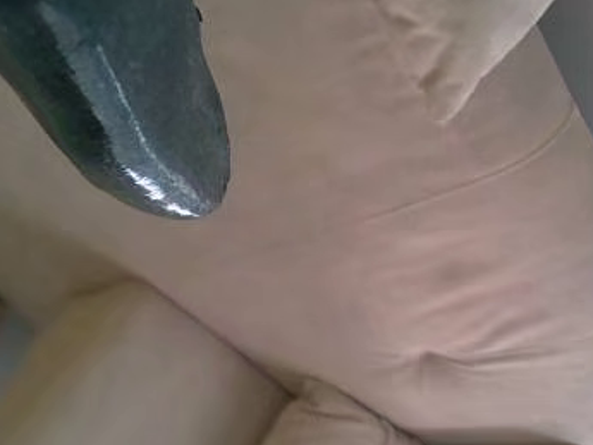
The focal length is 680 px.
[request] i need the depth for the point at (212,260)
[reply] 86.0 centimetres
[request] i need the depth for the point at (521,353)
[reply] 83.3 centimetres
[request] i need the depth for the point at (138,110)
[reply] 7.2 centimetres
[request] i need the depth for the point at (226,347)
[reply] 100.8 centimetres
